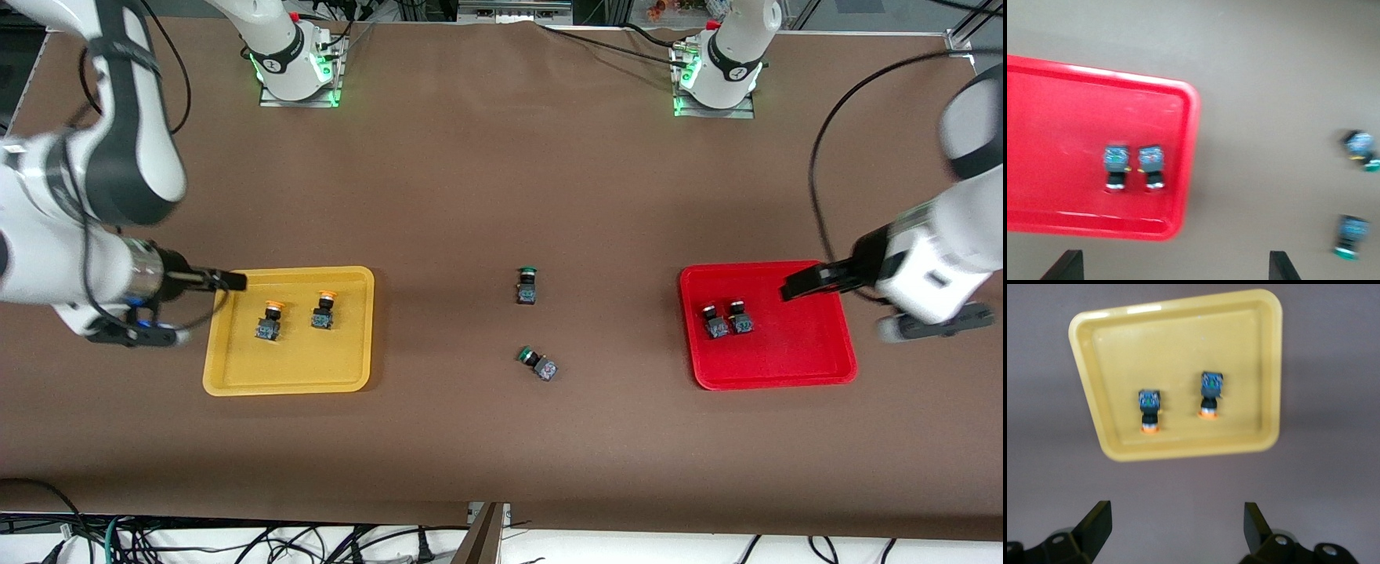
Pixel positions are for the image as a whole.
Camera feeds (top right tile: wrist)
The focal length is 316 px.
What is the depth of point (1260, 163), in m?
0.56
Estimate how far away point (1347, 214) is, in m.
0.60
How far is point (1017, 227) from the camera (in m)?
0.48
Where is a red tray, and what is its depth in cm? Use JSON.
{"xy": [1041, 119], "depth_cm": 48.7}
